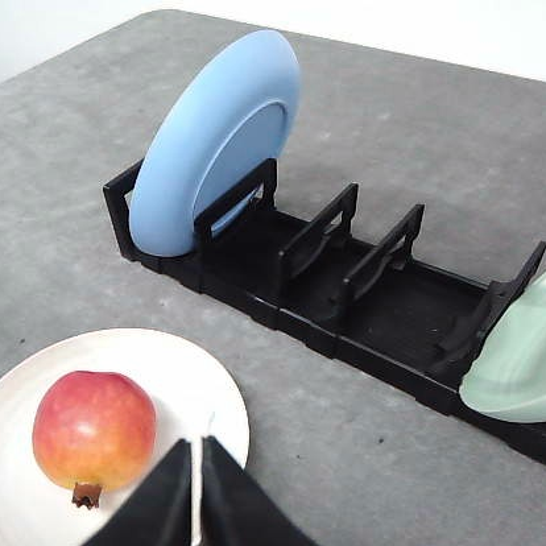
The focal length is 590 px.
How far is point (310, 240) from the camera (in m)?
0.47
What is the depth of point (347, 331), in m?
0.45
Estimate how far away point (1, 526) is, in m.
0.38
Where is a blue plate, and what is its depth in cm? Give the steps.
Pixel: (228, 124)
Endpoints: (134, 241), (291, 49)
Apparent span = √((291 − 134)² + (241 − 49)²) = 248 px
Real span ≈ 18.6 cm
Distance from the camera = focal length × real span / apparent span = 590 × 18.6 / 248 = 44.2 cm
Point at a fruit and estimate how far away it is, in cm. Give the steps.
Pixel: (94, 434)
Endpoints: (48, 477), (139, 386)
Apparent span = √((139 − 48)² + (477 − 386)²) = 129 px
Real span ≈ 7.9 cm
Distance from the camera = focal length × real span / apparent span = 590 × 7.9 / 129 = 36.1 cm
